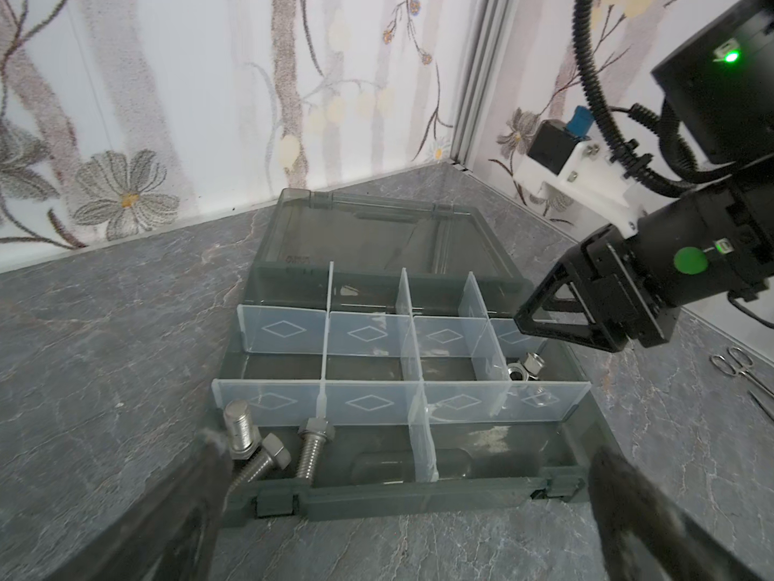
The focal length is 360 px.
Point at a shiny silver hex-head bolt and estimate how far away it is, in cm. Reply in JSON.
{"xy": [243, 434], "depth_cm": 23.5}
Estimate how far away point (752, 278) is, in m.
0.184
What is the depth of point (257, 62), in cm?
44.2
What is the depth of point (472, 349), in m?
0.345
